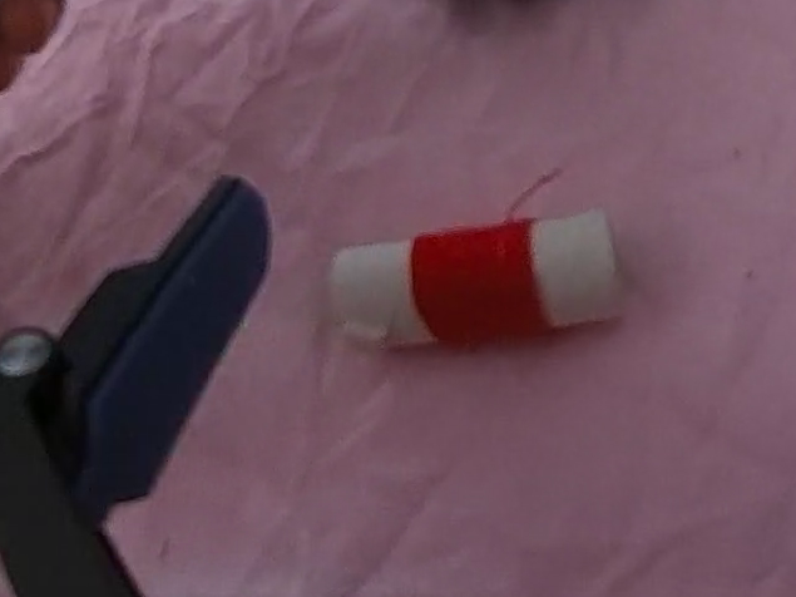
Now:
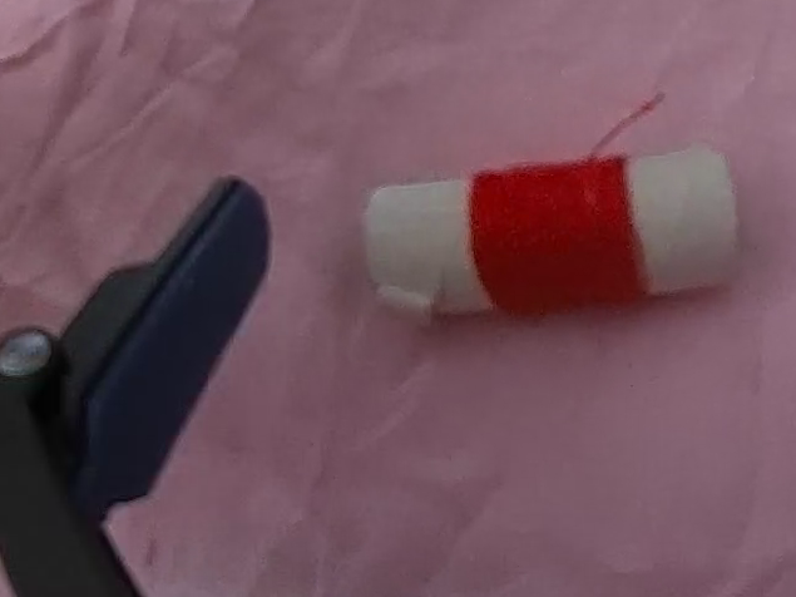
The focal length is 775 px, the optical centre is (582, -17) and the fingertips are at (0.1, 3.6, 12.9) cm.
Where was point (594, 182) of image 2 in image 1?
[506, 240]
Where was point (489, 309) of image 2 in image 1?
[431, 341]
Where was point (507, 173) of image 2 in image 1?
[439, 235]
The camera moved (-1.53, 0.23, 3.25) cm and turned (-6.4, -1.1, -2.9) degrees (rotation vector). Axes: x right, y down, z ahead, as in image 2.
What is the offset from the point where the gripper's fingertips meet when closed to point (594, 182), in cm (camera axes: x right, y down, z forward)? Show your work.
Match in image 1: (506, 240)
Lens distortion: too large to triangulate
Depth ≈ 10.7 cm
Right of the camera = (x - centre x) * depth / focal length = (594 - 582) * 10.7 / 775 = 0.2 cm
Down from the camera = (y - centre y) * depth / focal length = (182 - (-17)) * 10.7 / 775 = 2.7 cm
Offset = (right, down, depth) - fingertips = (0.2, 2.7, 10.7) - (0.1, 3.6, 12.9) = (0.1, -0.9, -2.2) cm
Would the fingertips close on that exact spot? maybe
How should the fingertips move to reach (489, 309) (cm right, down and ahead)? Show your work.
Match in image 1: (431, 341)
Lens distortion: too large to triangulate
Depth ≈ 11.4 cm
Right of the camera ≈ -1.5 cm
Down from the camera ≈ 5.2 cm
Offset = (right, down, depth) - fingertips = (-1.5, 5.2, 11.4) - (0.1, 3.6, 12.9) = (-1.6, 1.6, -1.5) cm
Would the fingertips close on that exact spot? maybe
